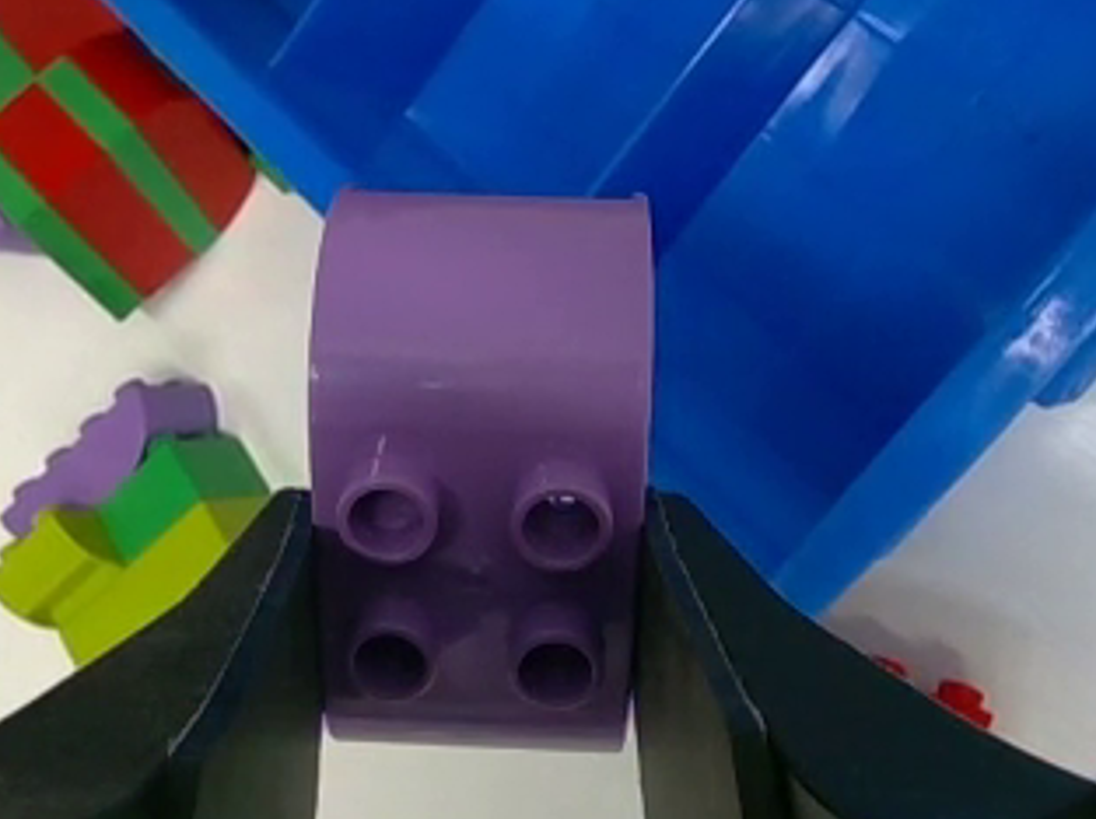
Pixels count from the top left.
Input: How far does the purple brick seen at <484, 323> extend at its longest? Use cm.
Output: 5.4 cm
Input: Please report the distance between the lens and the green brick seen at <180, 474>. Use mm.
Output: 365 mm
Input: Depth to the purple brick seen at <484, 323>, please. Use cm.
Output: 12.7 cm
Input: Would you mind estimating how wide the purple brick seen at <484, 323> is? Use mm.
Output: 31 mm
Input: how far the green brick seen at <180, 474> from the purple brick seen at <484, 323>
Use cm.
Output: 25.6 cm
